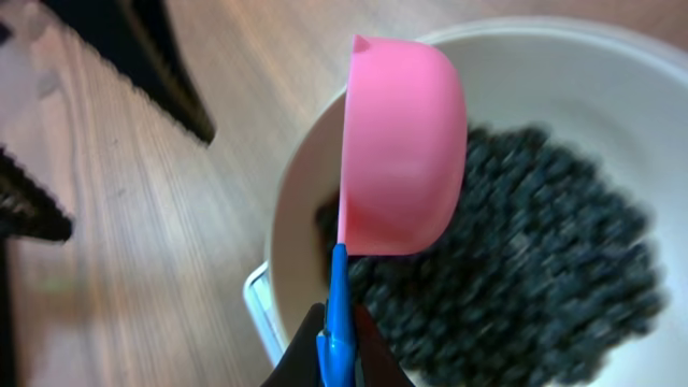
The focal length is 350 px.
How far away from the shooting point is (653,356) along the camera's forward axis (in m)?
0.129

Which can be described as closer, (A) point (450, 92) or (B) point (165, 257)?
(A) point (450, 92)

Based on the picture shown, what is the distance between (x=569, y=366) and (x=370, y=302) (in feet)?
0.283

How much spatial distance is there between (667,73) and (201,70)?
0.349 meters

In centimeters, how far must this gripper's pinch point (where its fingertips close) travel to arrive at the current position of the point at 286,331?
5.1

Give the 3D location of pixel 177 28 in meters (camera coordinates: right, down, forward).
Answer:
(-0.179, -0.181, 0.380)

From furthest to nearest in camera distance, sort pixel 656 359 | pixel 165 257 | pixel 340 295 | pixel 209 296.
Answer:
pixel 165 257 > pixel 209 296 > pixel 656 359 > pixel 340 295

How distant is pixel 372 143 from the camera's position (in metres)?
0.102

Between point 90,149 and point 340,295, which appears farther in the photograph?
point 90,149

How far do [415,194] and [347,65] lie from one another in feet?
0.682

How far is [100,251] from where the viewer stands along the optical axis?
33.4cm

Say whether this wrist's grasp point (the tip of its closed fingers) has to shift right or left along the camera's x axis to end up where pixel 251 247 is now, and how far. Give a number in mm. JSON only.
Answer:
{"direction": "left", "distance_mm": 69}

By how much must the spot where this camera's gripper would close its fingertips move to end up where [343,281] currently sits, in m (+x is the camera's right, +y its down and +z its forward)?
(0.001, -0.014, -0.013)

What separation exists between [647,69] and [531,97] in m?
0.044

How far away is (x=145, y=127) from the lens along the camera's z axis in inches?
14.11

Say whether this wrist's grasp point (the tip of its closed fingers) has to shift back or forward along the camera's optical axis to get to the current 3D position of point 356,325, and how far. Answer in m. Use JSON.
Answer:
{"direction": "back", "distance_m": 0.019}

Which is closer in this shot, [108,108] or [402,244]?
[402,244]

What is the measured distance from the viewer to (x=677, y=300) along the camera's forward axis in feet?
0.427

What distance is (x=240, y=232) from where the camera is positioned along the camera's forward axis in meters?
0.280

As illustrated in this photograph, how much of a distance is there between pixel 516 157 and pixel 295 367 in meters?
0.148

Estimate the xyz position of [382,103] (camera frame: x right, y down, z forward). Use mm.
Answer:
(12, -26, 102)

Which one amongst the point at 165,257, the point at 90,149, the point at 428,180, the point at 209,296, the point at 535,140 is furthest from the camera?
the point at 90,149

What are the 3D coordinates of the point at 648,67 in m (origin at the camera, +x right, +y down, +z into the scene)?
(0.104, -0.042, 0.116)

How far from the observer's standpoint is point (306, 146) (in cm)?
15.7

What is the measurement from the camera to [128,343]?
0.293 m

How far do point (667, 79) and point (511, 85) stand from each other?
5.4 centimetres

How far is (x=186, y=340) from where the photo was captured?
0.272 meters
